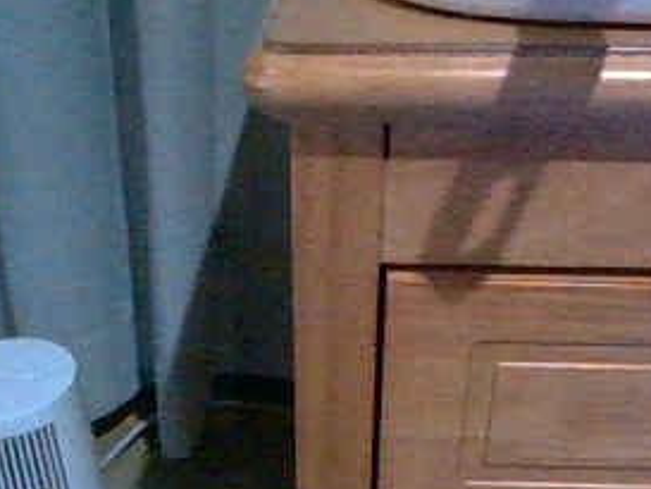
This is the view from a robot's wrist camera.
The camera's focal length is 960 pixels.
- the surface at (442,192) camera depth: 14.5in
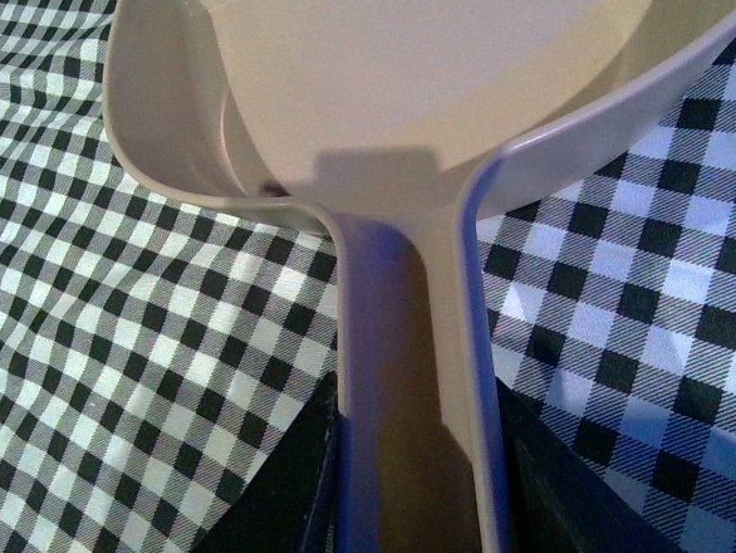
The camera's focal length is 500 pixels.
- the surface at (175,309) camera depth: 7.9in
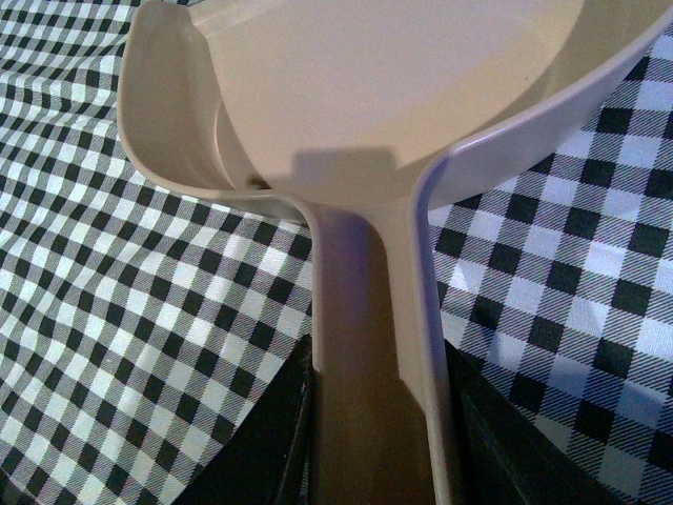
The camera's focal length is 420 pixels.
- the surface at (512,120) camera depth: 3.5in
